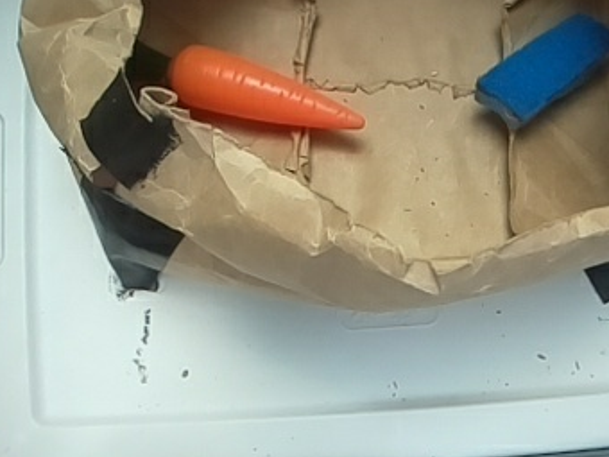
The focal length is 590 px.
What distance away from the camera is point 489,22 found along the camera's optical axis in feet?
1.05

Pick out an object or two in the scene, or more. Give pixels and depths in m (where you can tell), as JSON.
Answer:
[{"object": "carrot", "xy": [262, 86], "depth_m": 0.292}, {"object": "bag", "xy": [316, 241]}, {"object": "blue sponge", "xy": [548, 68], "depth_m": 0.284}]

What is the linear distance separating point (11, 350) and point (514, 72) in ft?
0.93

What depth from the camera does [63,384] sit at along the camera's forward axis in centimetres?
29.2

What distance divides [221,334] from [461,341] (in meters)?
0.12

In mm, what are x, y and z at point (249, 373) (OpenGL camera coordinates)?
(-27, -71, -288)

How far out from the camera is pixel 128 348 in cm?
29.4

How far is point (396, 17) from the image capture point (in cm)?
32.3

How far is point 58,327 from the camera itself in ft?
0.98

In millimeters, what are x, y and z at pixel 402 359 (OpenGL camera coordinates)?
(48, -64, -287)

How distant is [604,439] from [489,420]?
0.06 meters

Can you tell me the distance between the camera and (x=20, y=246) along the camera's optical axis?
31.0 centimetres

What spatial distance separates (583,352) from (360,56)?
189 millimetres

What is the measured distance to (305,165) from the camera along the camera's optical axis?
303mm

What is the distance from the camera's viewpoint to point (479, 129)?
0.31 meters
